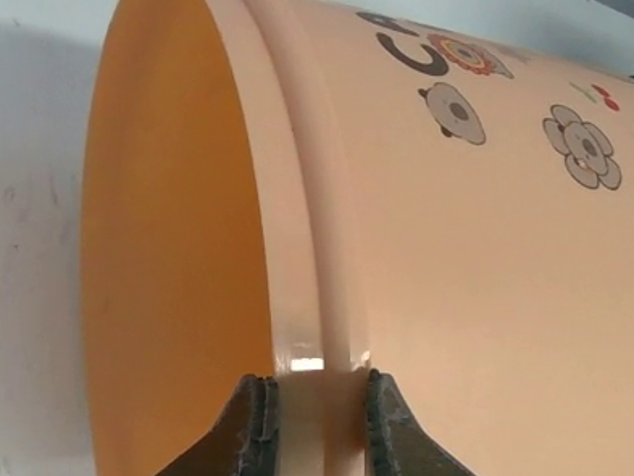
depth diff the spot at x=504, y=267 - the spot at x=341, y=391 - 2.5cm
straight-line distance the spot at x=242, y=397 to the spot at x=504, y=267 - 7.3cm
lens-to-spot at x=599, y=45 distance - 62.1cm
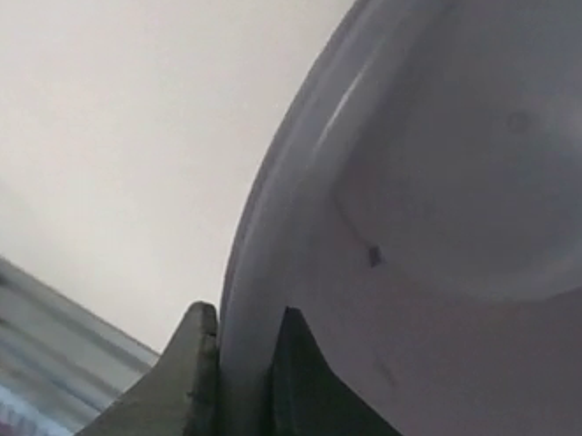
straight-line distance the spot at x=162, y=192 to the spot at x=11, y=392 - 20.4cm
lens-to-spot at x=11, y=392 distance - 54.6cm
